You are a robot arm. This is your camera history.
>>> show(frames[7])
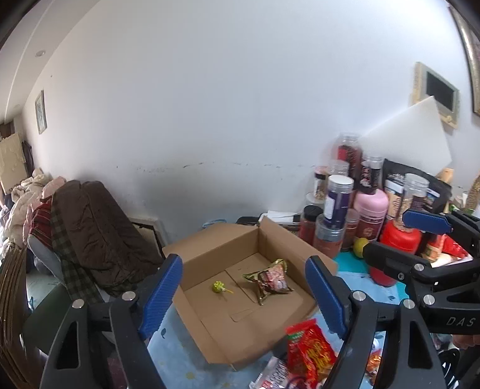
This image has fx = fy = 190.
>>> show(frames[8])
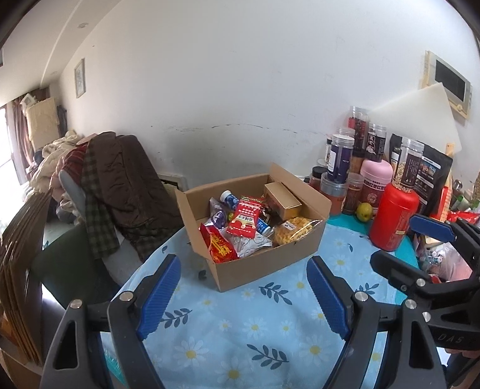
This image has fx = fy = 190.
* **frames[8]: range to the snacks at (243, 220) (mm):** 410
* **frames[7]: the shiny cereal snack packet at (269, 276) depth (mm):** 365
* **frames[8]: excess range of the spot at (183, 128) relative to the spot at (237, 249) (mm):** 476
